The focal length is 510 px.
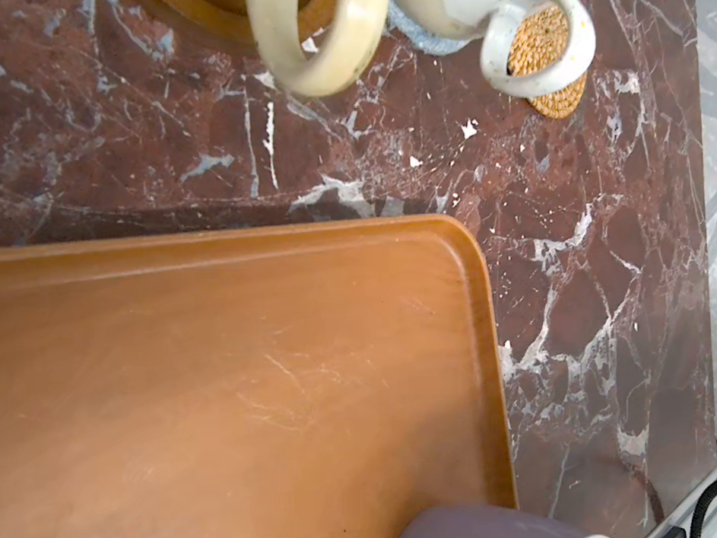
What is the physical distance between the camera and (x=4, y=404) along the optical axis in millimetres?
160

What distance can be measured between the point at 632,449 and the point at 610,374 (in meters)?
0.074

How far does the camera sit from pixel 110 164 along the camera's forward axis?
18.8 cm

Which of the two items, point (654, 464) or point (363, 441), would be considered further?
point (654, 464)

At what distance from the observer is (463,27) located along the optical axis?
25.0cm

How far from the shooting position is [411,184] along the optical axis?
0.268 meters

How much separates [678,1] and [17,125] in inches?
23.11

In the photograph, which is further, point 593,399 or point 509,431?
point 593,399

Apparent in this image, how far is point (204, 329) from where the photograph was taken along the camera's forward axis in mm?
195

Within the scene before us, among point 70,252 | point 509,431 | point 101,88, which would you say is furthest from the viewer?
point 509,431

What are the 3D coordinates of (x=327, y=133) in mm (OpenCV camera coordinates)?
(-11, -54, 240)

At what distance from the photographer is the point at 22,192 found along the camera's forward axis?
0.567 ft

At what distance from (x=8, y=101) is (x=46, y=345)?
6.7 centimetres

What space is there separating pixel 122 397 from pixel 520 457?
0.756ft

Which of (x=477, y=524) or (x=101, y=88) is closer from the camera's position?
(x=101, y=88)

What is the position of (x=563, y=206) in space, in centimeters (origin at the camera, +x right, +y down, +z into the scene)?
(14.8, -4.1, 35.6)

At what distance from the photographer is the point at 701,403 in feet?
1.648

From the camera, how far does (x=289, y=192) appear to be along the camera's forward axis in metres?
0.226

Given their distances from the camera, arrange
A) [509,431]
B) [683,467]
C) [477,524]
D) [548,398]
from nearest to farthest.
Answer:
[477,524] → [509,431] → [548,398] → [683,467]

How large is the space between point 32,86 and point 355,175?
4.66 inches

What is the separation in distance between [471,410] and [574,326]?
0.127 meters

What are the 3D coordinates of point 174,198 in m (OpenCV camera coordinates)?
(-0.063, -0.022, 0.198)

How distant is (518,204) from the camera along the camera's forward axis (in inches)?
12.71
